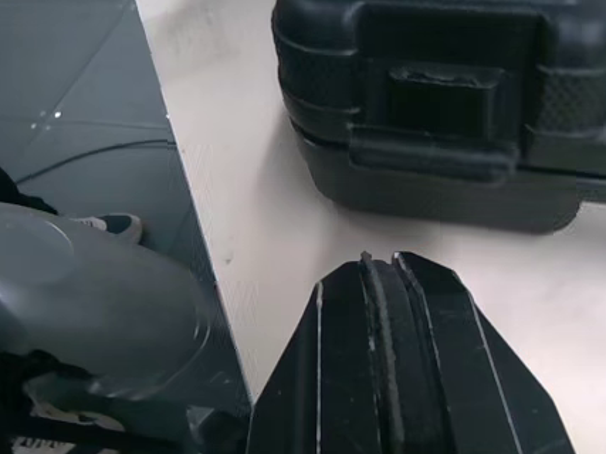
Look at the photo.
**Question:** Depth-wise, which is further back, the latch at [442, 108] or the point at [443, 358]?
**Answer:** It would be the latch at [442, 108].

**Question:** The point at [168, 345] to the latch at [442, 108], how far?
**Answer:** I get 296 mm.

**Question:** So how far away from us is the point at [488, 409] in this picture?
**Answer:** Depth: 58 mm.

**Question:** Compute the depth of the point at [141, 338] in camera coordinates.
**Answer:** 350 mm or so.

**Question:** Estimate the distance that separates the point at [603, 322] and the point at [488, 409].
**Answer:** They're about 76 mm apart.

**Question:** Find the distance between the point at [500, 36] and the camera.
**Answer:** The camera is 100 mm from the point at [500, 36].

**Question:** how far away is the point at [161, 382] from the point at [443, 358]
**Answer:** approx 338 mm

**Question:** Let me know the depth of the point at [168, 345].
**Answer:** Maybe 366 mm.

